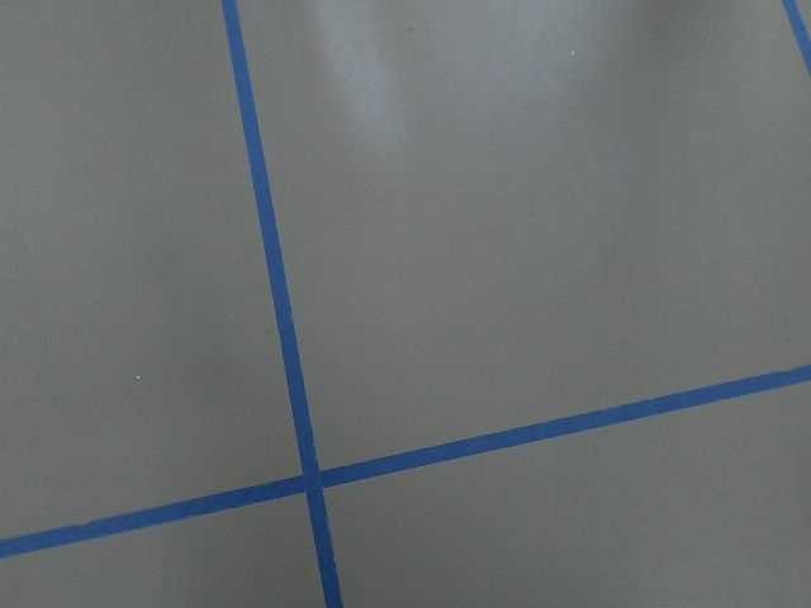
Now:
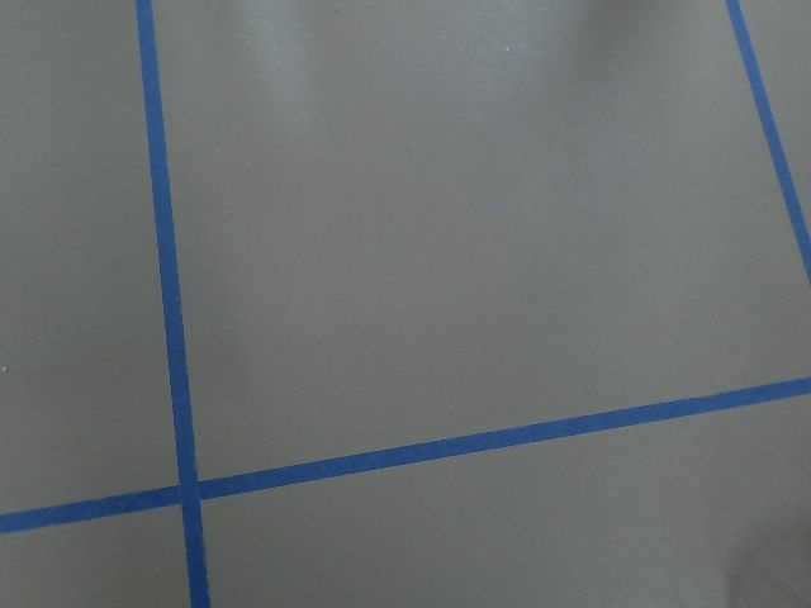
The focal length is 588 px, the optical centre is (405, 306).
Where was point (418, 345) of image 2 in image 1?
[511, 335]
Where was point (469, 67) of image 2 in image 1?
[539, 73]
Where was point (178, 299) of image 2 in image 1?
[288, 305]
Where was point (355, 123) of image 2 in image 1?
[437, 132]
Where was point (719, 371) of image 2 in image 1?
[798, 346]
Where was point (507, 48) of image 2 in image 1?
[573, 53]
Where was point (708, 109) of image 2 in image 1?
[769, 97]
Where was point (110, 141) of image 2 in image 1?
[215, 163]
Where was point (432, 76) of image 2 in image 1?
[505, 84]
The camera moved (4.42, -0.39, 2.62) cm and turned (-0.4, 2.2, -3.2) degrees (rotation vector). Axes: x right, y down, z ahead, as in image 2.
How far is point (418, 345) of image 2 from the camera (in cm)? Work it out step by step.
In image 1: (511, 335)
Lens distortion: small
Corrected for the turn = (511, 335) rotated by (0.4, -2.2, 3.2) degrees = (486, 336)
Shift in x = 486 - 418 = 68 px
Pixels from centre = 486 - 405 = 81 px
Depth = (focal length * move right - pixels from centre * move ahead) / shift = (588 * 4.42 - 81 * 2.62) / 68 = (2598.96 - 212.22) / 68 = 2386.74 / 68 = 35.1 cm
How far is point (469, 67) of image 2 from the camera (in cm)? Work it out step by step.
In image 1: (539, 73)
Lens distortion: small
Corrected for the turn = (539, 73) rotated by (0.4, -2.2, 3.2) degrees = (529, 77)
Shift in x = 529 - 469 = 60 px
Pixels from centre = 529 - 405 = 124 px
Depth = (focal length * move right - pixels from centre * move ahead) / shift = (588 * 4.42 - 124 * 2.62) / 60 = (2598.96 - 324.88) / 60 = 2274.08 / 60 = 37.9 cm
